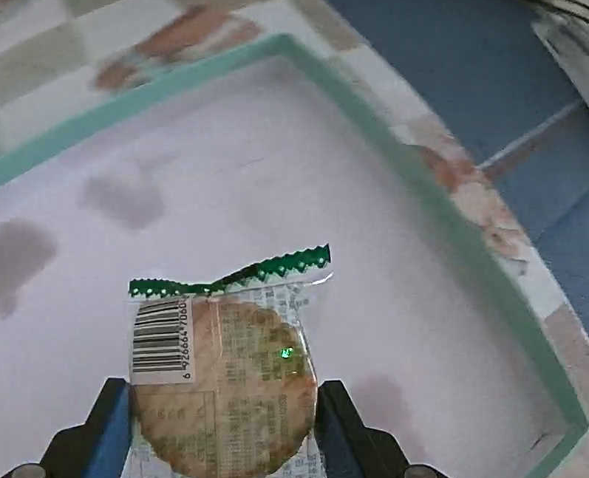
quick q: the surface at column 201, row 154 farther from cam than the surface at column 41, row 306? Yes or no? Yes.
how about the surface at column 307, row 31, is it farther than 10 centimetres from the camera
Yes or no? Yes.
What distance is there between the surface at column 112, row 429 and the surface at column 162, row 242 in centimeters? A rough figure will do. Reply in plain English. The distance is about 12 centimetres.
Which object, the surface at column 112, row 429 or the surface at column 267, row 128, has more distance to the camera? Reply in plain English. The surface at column 267, row 128 is deeper.
